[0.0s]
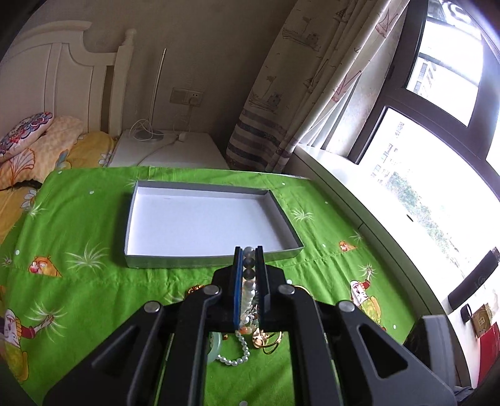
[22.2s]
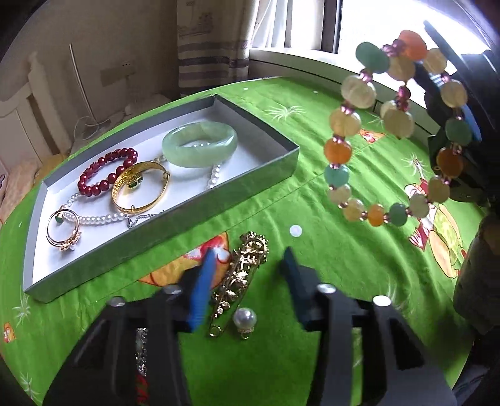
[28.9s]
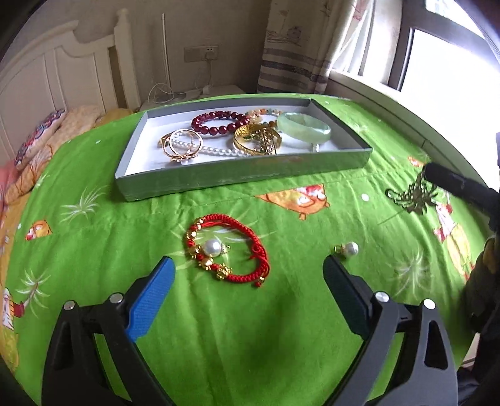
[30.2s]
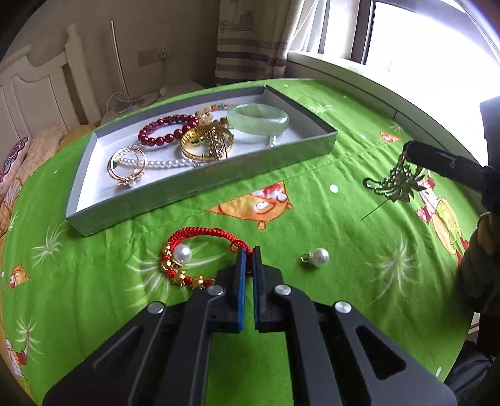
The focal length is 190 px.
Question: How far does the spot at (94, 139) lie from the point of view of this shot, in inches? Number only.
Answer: 7.8

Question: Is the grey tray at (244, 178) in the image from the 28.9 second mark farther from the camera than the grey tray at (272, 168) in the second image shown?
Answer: yes

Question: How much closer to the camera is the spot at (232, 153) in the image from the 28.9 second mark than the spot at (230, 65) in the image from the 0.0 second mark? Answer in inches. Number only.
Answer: 25.0

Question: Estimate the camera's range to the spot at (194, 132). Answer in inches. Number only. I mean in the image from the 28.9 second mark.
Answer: 9.4

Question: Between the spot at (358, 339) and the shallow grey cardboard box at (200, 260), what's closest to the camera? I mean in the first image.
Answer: spot at (358, 339)

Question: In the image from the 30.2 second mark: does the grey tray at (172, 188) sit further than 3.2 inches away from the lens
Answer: yes

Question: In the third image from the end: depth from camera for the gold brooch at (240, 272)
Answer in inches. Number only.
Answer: 4.6

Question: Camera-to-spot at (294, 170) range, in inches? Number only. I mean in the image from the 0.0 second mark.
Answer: 29.6

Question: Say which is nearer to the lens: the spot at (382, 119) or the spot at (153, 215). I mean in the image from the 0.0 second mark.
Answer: spot at (153, 215)

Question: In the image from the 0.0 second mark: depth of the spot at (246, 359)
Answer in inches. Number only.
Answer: 7.1

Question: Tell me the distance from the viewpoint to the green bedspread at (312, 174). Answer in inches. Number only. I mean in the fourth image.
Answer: 7.5

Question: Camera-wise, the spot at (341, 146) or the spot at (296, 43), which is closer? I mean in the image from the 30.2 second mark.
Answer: spot at (341, 146)

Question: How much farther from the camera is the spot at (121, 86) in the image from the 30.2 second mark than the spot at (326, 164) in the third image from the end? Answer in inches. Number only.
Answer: 17.7

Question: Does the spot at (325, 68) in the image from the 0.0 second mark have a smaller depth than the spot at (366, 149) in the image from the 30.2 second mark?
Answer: no

